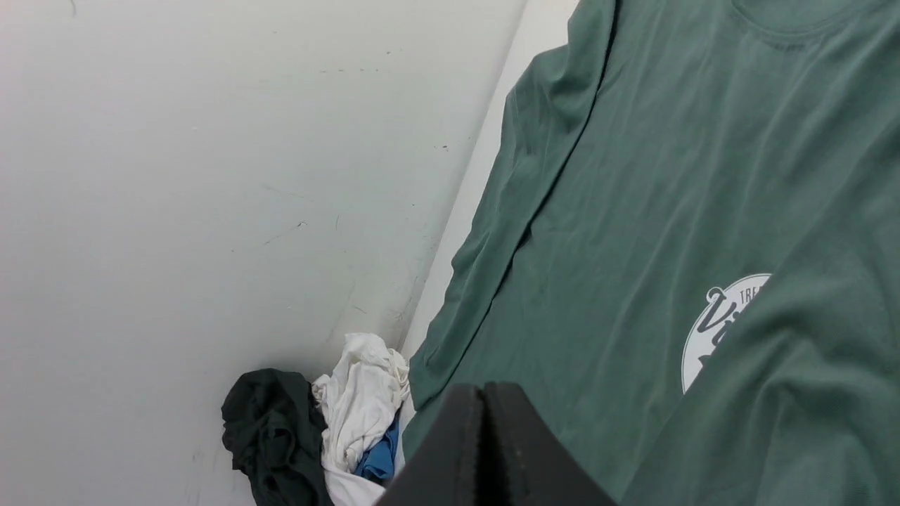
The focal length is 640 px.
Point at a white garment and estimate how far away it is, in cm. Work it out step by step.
Position in the image: (361, 396)
Edge pixels: (323, 445), (389, 349)
Apparent span = sqrt((389 - 323)**2 + (445 - 349)**2) = 116 px
Real span ~ 15.7 cm
Depth = focal length * real span / apparent span = 640 * 15.7 / 116 = 86.6 cm
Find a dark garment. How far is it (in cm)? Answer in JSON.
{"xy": [273, 419], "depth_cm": 87.1}
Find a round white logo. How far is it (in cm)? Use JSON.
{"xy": [729, 299], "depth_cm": 29.3}
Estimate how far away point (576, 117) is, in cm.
48.8
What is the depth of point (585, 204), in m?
0.452
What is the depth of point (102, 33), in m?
0.678
